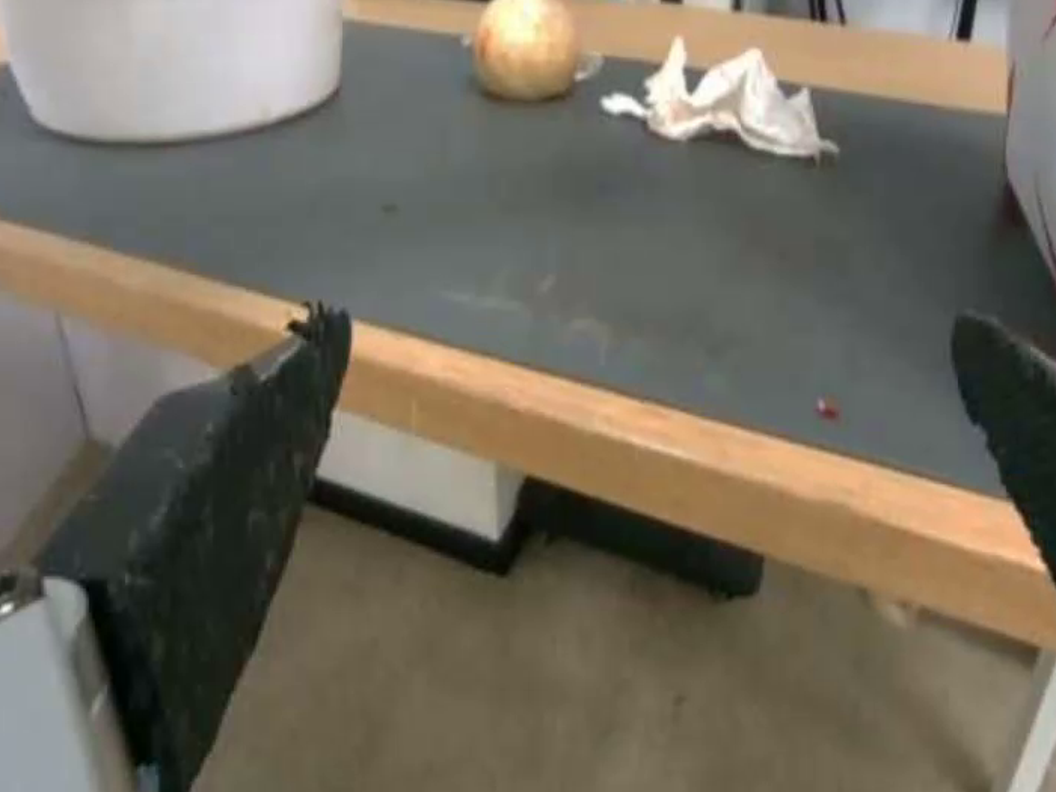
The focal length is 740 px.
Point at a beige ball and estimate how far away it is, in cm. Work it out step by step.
Location: (522, 46)
Edge pixels: (472, 41), (577, 41)
Size in the image = 577 - 472 = 105 px
Physical size ≈ 7.4 cm
Depth = focal length * physical size / size in the image = 740 * 7.4 / 105 = 52.2 cm
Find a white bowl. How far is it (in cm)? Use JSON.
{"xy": [160, 15], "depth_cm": 40.6}
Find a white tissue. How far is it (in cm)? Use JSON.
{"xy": [739, 98], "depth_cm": 48.1}
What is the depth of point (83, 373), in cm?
147.5
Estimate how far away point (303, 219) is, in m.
0.38
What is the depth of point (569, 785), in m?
1.01
